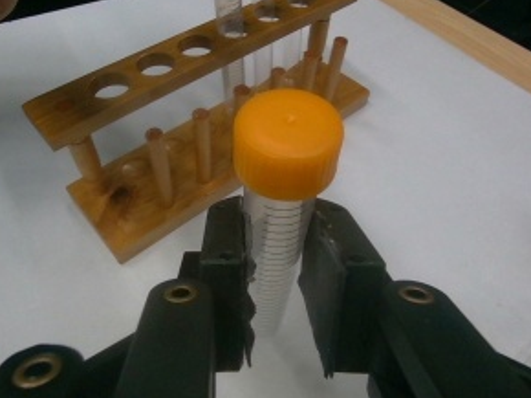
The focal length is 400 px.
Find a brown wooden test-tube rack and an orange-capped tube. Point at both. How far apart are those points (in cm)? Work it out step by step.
Brown wooden test-tube rack: at (140, 195), depth ≈ 26.1 cm
Orange-capped tube: at (288, 127), depth ≈ 6.6 cm
Difference across the image ≈ 7.1 cm
Depth difference = 26.1 - 6.6 = 19.5 cm
Total distance = sqrt(difference across the image^2 + depth difference^2) = sqrt(7.1^2 + 19.5^2) = 20.8 cm
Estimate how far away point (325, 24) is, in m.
0.302
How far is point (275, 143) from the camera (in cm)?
6.5
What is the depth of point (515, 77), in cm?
39.4
